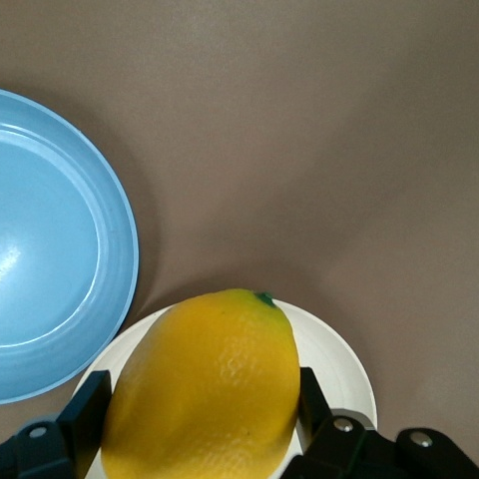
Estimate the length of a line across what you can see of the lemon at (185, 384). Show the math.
True size ≈ 6.1 cm
Opposite edges: (117, 384), (298, 384)
Apparent size = 298 - 117 = 181 px
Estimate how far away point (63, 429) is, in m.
0.115
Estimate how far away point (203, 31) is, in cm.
25.3
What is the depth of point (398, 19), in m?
0.267
